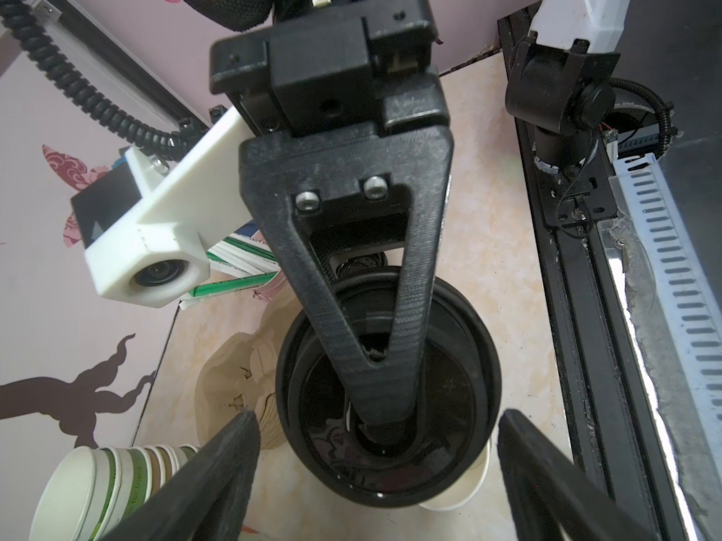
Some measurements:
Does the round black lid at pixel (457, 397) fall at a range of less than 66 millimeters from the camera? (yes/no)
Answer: No.
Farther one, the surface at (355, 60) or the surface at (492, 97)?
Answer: The surface at (492, 97).
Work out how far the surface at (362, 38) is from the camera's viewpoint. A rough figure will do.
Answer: Roughly 77 millimeters.
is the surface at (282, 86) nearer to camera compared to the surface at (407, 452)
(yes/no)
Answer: Yes.
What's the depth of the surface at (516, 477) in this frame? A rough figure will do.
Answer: Roughly 84 millimeters.
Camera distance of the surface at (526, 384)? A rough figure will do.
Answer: Roughly 313 millimeters.
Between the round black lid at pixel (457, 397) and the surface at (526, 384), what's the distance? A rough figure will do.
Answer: Roughly 260 millimeters.
